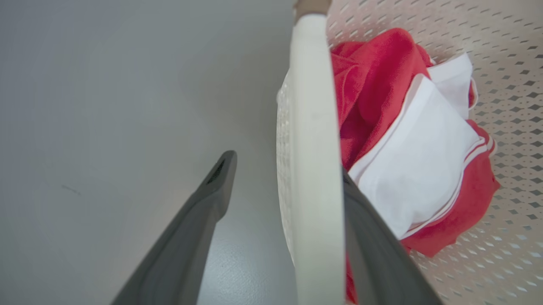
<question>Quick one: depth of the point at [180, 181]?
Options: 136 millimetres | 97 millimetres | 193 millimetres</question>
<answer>193 millimetres</answer>
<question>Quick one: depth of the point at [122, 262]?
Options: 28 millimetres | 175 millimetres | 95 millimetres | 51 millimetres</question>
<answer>175 millimetres</answer>
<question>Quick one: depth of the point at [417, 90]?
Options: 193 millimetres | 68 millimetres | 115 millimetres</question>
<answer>115 millimetres</answer>
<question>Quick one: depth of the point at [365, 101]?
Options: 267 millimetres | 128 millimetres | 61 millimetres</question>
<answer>128 millimetres</answer>
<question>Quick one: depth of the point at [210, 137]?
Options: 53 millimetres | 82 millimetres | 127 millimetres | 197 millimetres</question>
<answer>197 millimetres</answer>
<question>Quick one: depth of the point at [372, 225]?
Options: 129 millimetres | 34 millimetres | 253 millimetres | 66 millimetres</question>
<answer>66 millimetres</answer>
